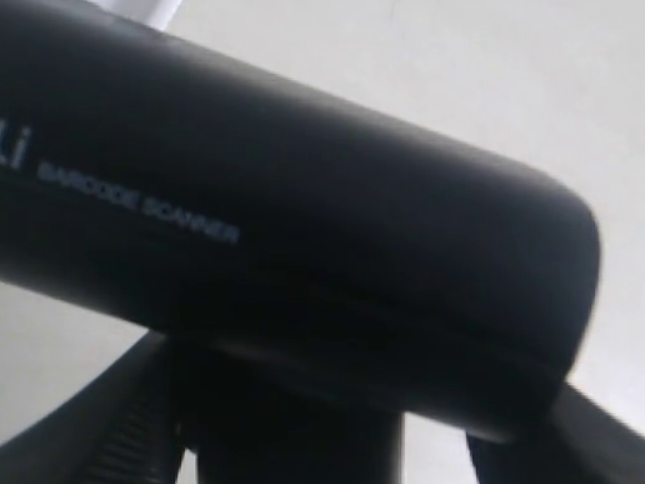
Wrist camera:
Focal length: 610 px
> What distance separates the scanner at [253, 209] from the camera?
About 7.3 centimetres.
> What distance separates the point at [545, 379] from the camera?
About 8.0 centimetres.
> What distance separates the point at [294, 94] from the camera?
About 8.2 centimetres.
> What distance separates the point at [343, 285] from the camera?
About 7.5 centimetres.
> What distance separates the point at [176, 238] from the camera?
About 7.3 centimetres.
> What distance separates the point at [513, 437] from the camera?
About 8.8 centimetres.
